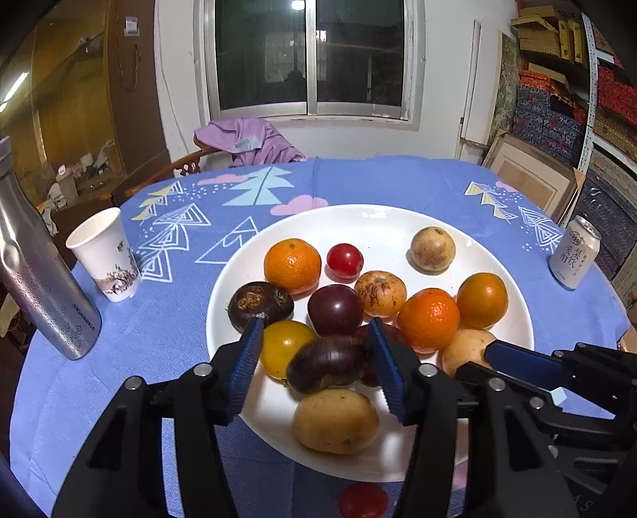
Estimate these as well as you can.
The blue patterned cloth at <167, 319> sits 19.0 cm from the camera.
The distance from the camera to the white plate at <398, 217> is 25.6 cm.
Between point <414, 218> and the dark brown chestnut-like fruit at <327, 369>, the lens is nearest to the dark brown chestnut-like fruit at <327, 369>.
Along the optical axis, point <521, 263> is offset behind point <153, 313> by 4.7 cm.
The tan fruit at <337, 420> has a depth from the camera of 9.4 cm.
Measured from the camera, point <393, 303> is 16.2 cm away.
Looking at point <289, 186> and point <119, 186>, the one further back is point <119, 186>.
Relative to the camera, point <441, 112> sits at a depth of 104.3 cm.
